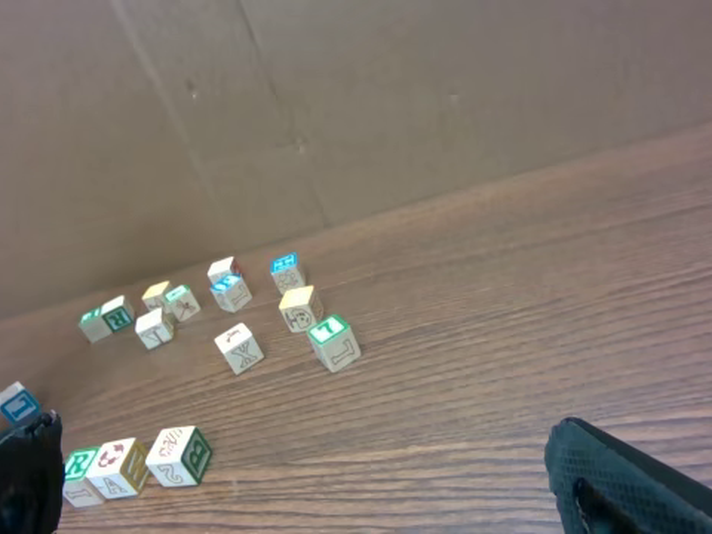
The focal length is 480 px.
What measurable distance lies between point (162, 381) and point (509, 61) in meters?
0.491

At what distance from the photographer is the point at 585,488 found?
0.283ft

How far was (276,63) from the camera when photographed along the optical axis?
54.6cm

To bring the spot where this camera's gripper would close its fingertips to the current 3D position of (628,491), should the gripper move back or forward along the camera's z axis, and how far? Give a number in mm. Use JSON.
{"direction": "back", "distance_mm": 19}

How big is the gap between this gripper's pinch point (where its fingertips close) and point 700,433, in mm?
252

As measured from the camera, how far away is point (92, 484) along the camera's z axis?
34.0cm

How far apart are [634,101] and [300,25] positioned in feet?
1.211

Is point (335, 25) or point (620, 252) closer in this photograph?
point (620, 252)

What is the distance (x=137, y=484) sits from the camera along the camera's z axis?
0.345 m

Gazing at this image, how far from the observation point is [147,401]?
444 millimetres

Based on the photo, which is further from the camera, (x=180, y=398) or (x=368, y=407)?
(x=180, y=398)

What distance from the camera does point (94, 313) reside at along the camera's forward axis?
1.942ft

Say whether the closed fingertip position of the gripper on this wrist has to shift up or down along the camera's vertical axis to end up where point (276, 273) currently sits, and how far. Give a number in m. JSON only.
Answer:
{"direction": "up", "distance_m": 0.027}

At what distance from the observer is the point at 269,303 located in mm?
525

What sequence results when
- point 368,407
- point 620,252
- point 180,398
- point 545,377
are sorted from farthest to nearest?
point 180,398, point 620,252, point 368,407, point 545,377

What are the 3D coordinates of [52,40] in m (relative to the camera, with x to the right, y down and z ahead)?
(-0.371, -0.277, 0.555)

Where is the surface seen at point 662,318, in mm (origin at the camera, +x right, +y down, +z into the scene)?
(201, 34, 331)

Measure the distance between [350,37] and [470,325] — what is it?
341 mm

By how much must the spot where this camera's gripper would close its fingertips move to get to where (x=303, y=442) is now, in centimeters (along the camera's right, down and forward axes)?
(-3.0, 9.0, 24.5)

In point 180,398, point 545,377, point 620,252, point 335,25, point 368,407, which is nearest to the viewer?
point 545,377

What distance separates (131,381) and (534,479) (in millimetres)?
395

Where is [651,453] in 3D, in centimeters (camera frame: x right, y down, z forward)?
(15.2, 9.6, 25.8)

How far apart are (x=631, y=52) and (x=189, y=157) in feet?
1.698

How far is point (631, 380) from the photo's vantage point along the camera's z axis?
29.9 cm

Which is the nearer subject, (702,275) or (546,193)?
(702,275)

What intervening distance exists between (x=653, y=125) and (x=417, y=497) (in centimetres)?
48.5

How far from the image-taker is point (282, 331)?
1.543 feet
